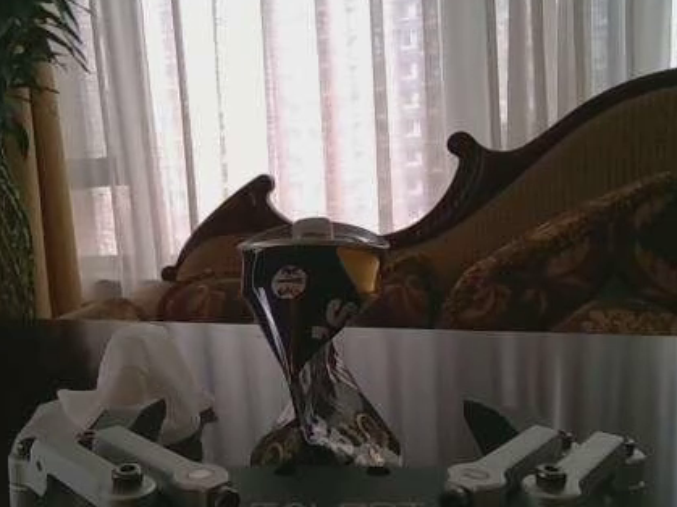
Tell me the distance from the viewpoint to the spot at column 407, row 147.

Approximately 222.7 centimetres

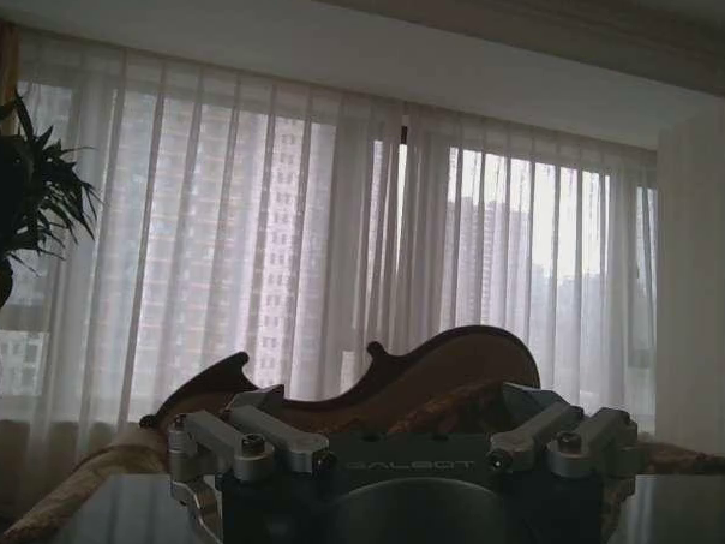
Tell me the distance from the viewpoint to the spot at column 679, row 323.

Approximately 234.4 centimetres

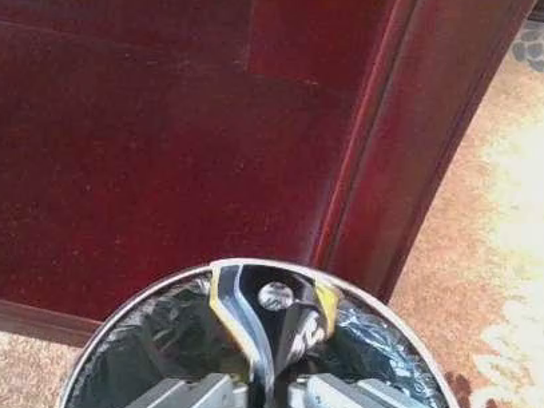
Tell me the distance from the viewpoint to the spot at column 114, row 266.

Approximately 52.2 centimetres

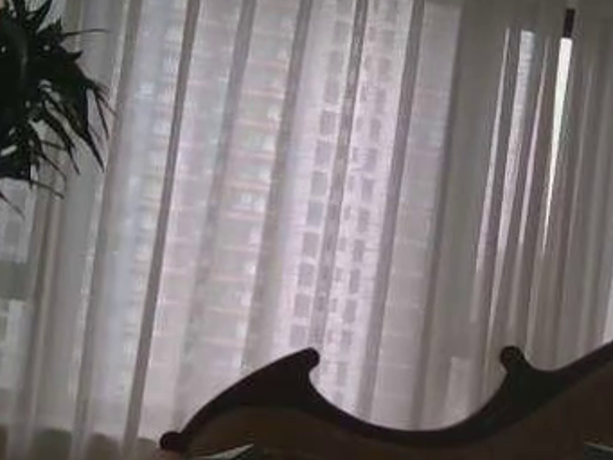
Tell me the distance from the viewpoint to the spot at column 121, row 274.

Approximately 242.3 centimetres

